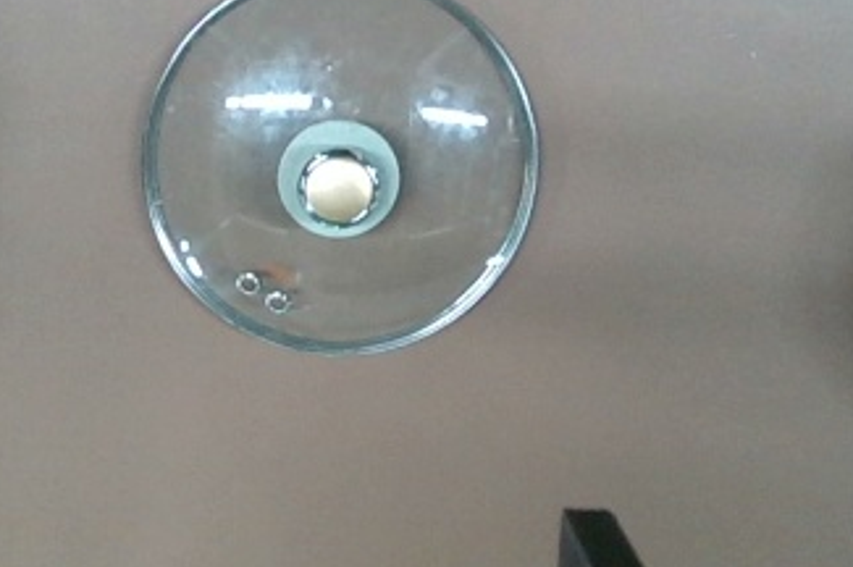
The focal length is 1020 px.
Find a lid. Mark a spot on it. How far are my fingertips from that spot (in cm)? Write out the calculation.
Where the fingertips would meet: at (262, 564), depth ≈ 16.4 cm
Lid: at (345, 140), depth ≈ 58.0 cm
Ahead = object depth − fingertip depth = 58.0 − 16.4 = 41.6 cm
Right of the fingertips ≈ 2.1 cm
Down from the fingertips ≈ -8.4 cm
Straight-line distance = √(ahead² + right² + down²) = √(41.6² + 2.1² + (-8.4)²) = 42.5 cm
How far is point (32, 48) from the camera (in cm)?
61.3
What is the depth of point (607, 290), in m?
0.64
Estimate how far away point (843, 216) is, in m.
0.63
